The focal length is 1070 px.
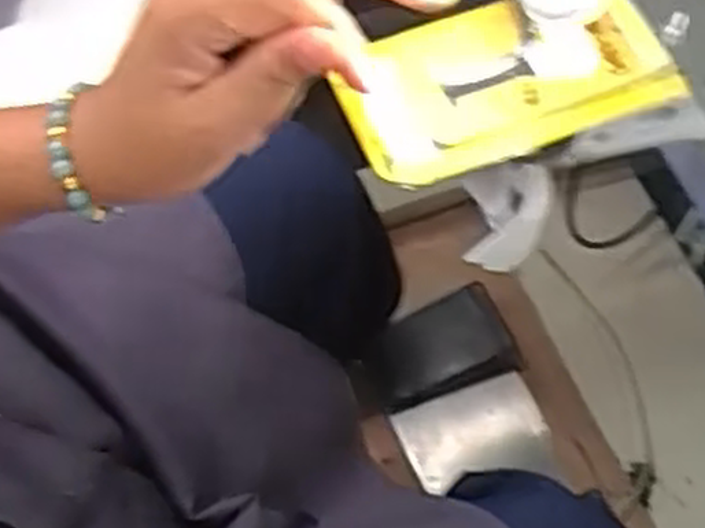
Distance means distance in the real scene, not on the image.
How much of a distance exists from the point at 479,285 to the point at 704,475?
317 mm

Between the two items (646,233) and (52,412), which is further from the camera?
(646,233)

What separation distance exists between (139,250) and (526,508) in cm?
27.4

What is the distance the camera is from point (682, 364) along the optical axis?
123.0 centimetres

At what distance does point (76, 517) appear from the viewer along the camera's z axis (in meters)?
0.50

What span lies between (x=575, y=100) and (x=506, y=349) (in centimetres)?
71.8

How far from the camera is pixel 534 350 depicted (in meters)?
1.15

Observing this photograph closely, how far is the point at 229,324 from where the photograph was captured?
63.2cm

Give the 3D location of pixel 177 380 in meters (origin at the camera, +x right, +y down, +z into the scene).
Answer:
(-0.098, 0.065, 0.593)

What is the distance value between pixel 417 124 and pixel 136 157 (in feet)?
0.39

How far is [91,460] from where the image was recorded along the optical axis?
533 millimetres

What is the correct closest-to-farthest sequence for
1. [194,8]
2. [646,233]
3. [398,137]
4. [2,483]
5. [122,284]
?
[194,8]
[398,137]
[2,483]
[122,284]
[646,233]

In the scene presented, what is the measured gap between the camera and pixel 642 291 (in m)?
1.25

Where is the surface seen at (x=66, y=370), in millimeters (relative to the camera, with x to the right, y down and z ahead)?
(-154, 58, 569)

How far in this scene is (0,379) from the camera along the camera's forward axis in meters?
0.54

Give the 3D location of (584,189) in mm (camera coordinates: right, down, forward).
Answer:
(281, -90, 1327)

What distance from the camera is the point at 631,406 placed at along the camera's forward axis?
121.7 centimetres

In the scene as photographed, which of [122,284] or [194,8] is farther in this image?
[122,284]

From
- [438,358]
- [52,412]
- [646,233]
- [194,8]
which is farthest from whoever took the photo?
[646,233]

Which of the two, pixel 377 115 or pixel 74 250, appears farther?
pixel 74 250

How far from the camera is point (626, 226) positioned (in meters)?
1.27

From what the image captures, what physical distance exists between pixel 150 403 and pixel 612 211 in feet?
2.75

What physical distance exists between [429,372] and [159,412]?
0.59 m
